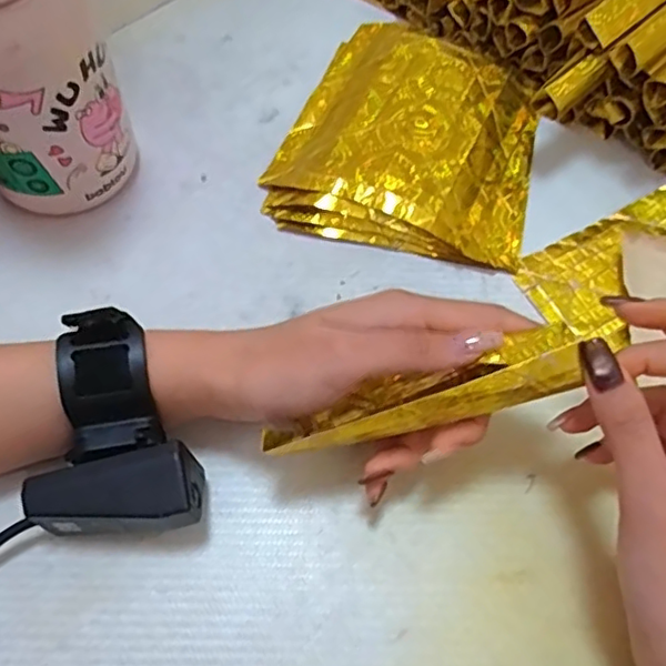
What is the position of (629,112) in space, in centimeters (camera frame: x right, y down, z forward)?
(17.0, -12.6, 37.5)

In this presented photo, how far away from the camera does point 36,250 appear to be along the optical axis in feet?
1.228

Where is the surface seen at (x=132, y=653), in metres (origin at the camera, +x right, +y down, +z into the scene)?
(-0.084, 0.134, 0.274)

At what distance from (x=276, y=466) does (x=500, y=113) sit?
257mm

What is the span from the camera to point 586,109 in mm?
413

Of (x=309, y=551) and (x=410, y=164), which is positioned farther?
(x=410, y=164)

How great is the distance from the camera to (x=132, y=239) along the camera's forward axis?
373 mm

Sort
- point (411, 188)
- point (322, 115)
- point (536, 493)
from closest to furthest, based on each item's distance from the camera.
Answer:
point (536, 493) → point (411, 188) → point (322, 115)

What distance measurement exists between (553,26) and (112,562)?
0.378m

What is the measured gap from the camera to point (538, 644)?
0.903 ft

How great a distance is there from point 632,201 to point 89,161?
31.2 centimetres

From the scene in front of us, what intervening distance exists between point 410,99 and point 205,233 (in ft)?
0.488

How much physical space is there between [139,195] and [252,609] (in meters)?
0.241

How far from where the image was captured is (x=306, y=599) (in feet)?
0.932

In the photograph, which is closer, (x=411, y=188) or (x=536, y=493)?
(x=536, y=493)

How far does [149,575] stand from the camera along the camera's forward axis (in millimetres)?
290

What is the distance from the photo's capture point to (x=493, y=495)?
307 mm

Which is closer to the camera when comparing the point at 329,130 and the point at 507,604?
the point at 507,604

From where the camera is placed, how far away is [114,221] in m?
0.382

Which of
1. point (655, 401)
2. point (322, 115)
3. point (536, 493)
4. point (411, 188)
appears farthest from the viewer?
point (322, 115)

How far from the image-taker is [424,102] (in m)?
0.397

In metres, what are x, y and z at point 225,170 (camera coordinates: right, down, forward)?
(-0.066, -0.100, 0.401)

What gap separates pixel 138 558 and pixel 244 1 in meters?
0.392
